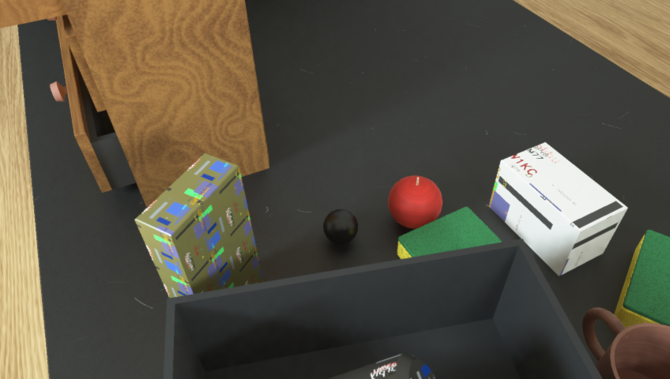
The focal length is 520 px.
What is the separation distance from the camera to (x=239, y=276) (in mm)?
510

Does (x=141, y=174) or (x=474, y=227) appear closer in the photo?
(x=474, y=227)

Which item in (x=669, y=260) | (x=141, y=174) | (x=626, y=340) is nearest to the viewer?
(x=626, y=340)

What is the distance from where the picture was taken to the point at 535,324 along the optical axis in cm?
43.7

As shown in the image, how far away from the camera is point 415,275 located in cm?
44.9

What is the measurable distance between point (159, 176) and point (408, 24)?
559 millimetres

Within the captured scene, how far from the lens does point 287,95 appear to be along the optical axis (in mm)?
813

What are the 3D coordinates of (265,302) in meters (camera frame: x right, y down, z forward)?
(-0.057, 0.093, 0.435)

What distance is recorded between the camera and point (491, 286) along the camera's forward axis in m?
0.484

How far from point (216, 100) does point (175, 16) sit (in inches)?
4.27

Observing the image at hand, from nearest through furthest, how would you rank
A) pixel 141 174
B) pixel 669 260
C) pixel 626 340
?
pixel 626 340, pixel 669 260, pixel 141 174

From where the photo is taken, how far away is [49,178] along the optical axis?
694mm

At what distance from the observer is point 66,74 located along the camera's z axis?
2.191 ft

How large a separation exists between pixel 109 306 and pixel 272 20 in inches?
24.68

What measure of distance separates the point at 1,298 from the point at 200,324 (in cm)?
127.9

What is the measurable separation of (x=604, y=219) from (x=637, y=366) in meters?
0.139

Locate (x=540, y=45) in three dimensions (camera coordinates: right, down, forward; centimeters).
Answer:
(35.2, -24.7, 89.9)

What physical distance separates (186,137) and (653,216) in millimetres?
559

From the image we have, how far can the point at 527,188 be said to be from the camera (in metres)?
0.561

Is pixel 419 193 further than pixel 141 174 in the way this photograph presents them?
No

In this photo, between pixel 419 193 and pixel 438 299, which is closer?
pixel 438 299

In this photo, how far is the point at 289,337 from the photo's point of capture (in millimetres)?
481

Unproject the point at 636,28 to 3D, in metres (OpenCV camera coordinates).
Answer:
(1.351, -0.721, 2.353)
